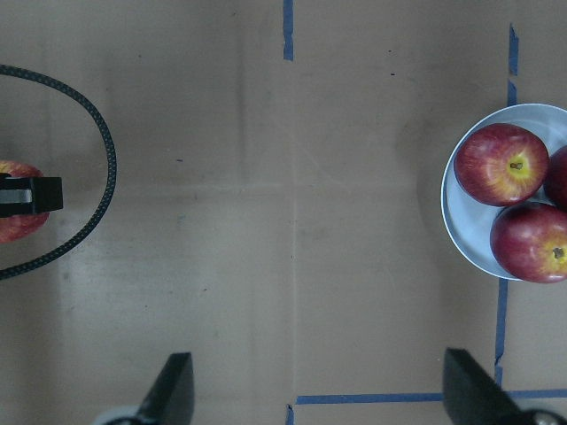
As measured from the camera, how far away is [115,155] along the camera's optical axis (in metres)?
0.426

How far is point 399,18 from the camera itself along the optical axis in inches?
16.42

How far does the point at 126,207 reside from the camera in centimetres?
43.2

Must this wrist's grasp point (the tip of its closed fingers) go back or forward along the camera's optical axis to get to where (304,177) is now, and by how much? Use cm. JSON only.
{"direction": "forward", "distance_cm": 27.3}

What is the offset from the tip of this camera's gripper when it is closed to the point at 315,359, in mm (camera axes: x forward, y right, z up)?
(297, 23, -104)

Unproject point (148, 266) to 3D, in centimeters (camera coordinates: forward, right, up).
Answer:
(44.0, -14.6, -5.7)

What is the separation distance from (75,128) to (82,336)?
0.222 meters

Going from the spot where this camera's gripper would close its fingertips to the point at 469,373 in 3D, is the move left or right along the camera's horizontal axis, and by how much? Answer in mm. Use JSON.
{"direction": "right", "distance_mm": 45}

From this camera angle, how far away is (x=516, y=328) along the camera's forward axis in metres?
0.460

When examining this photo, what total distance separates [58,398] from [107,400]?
0.176ft

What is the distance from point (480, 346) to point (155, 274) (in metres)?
0.369

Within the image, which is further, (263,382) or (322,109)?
(263,382)

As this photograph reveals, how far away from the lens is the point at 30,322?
17.44 inches

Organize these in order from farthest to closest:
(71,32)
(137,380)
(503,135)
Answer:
(137,380)
(71,32)
(503,135)

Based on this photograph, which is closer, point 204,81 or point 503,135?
point 503,135

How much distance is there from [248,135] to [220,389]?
281 millimetres

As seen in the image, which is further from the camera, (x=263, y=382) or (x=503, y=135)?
(x=263, y=382)

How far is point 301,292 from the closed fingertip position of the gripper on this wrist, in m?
0.289

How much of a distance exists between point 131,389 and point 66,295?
126 millimetres

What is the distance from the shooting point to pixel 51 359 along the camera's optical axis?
0.448 metres

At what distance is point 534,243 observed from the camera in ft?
1.261

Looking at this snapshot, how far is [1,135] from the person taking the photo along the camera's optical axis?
1.379ft

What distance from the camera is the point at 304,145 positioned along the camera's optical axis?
1.410 ft

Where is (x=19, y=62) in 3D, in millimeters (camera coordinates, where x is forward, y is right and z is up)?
(412, -267, 153)

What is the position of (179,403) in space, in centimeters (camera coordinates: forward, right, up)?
(12.9, -3.3, -5.9)

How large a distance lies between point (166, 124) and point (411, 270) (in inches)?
11.92

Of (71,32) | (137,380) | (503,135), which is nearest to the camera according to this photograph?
(503,135)
